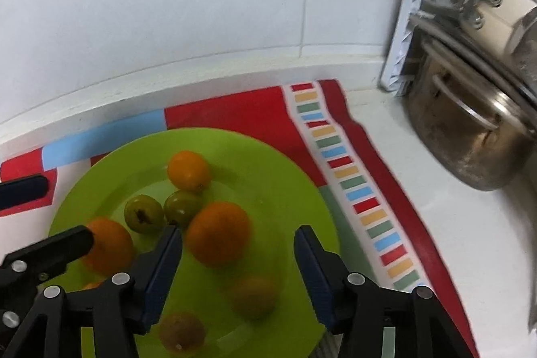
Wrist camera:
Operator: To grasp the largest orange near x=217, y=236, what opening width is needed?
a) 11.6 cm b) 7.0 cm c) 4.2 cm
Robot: c
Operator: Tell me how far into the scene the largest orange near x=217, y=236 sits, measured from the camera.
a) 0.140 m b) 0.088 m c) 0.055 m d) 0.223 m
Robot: a
